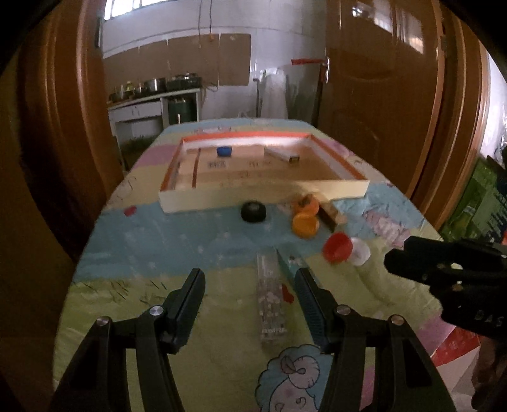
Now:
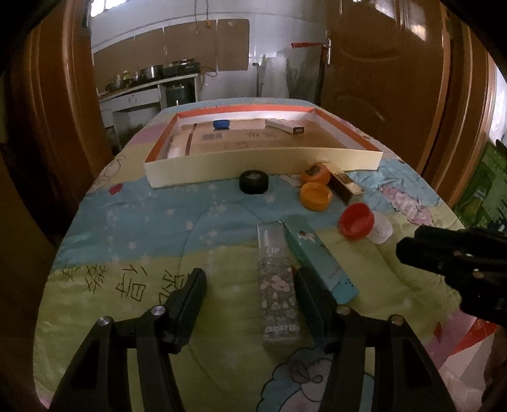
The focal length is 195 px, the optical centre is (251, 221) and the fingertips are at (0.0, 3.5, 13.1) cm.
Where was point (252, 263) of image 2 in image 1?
[252, 281]
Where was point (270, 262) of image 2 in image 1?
[266, 281]
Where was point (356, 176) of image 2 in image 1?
[343, 204]
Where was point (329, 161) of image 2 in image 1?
[319, 191]
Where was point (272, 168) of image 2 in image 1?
[270, 199]
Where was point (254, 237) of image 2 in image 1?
[254, 260]
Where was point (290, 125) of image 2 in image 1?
[287, 153]
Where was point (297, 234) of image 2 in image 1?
[287, 259]
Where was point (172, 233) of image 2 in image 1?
[186, 255]
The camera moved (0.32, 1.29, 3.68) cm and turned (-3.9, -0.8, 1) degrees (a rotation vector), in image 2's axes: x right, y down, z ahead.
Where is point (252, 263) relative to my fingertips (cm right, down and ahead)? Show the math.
Same point in image 1: (252, 281)
Lens distortion: small
With the camera's turn undone = (252, 281) rotated by (3.9, 0.8, -1) degrees = (256, 267)
Disparity in x = 256 - 252 = 4 px, too small to triangulate
Estimated depth ≈ 13.3 cm
Right of the camera = (x - centre x) × depth / focal length = (252 - 251) × 13.3 / 195 = 0.1 cm
Down from the camera = (y - centre y) × depth / focal length = (263 - 221) × 13.3 / 195 = 2.9 cm
Offset = (right, down, depth) - fingertips = (0.1, 2.9, 13.3) - (0.0, 3.5, 13.1) = (0.1, -0.6, 0.2) cm
Between the fingers? yes
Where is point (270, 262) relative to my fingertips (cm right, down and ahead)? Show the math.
Same point in image 1: (266, 281)
Lens distortion: small
With the camera's turn undone = (266, 281) rotated by (3.9, 0.8, -1) degrees = (269, 267)
Disparity in y = 267 - 262 = 5 px, too small to triangulate
Estimated depth ≈ 11.5 cm
Right of the camera = (x - centre x) × depth / focal length = (270 - 251) × 11.5 / 195 = 1.1 cm
Down from the camera = (y - centre y) × depth / focal length = (262 - 221) × 11.5 / 195 = 2.4 cm
Offset = (right, down, depth) - fingertips = (1.1, 2.4, 11.5) - (0.0, 3.5, 13.1) = (1.1, -1.1, -1.6) cm
Between the fingers? maybe
